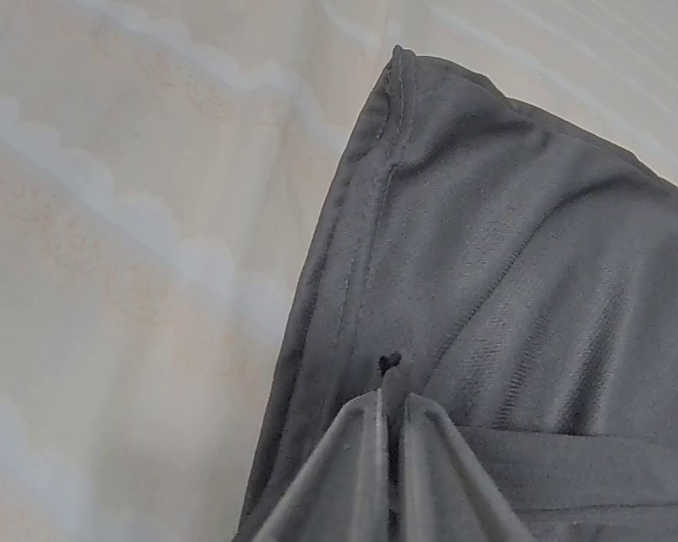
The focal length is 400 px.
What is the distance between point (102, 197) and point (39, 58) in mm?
86

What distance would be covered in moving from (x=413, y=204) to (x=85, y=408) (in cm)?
12.3

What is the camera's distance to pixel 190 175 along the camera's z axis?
5.39 inches

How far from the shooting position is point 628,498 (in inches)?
4.22

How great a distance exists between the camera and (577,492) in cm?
10.7

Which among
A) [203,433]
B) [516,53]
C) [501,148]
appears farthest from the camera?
[516,53]

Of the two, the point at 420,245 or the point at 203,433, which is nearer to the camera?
the point at 203,433

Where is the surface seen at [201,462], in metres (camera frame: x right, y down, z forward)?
(-0.038, 0.053, 0.106)

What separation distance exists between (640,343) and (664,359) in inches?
0.69

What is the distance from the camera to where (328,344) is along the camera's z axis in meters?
0.119

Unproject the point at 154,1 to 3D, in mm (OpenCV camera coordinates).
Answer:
(-100, -133, 167)

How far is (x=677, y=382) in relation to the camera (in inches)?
5.50

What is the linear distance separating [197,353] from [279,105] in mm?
100

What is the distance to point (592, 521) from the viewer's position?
10.5 cm

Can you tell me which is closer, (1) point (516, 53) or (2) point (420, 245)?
(2) point (420, 245)

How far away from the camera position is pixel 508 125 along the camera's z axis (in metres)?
0.163

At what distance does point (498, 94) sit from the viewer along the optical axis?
161mm

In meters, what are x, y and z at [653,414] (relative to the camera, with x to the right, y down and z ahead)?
(0.124, 0.064, 0.131)

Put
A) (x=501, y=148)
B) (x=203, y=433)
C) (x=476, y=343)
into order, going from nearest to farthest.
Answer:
(x=203, y=433), (x=476, y=343), (x=501, y=148)

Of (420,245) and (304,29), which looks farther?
(304,29)

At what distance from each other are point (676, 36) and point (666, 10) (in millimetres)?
135

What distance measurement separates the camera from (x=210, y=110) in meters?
0.149

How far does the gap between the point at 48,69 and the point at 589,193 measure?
0.260 meters
